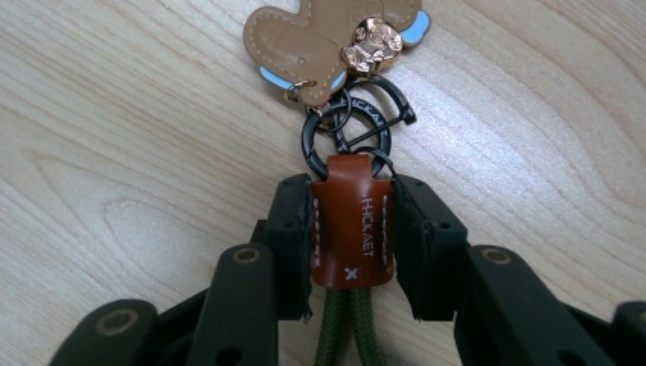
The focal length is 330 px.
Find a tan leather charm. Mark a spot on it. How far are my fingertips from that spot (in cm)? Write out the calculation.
Where the fingertips would meet: at (348, 202), depth ≈ 11.2 cm
Tan leather charm: at (351, 227), depth ≈ 8.7 cm
Forward = object depth − fingertip depth = 8.7 − 11.2 = -2.5 cm
Right of the fingertips ≈ -0.1 cm
Down from the fingertips ≈ 0.5 cm
Total distance = √(forward² + right² + down²) = √((-2.5)² + (-0.1)² + 0.5²) = 2.6 cm
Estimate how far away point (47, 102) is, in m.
0.11
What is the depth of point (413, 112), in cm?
10.5
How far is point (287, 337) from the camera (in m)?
0.12
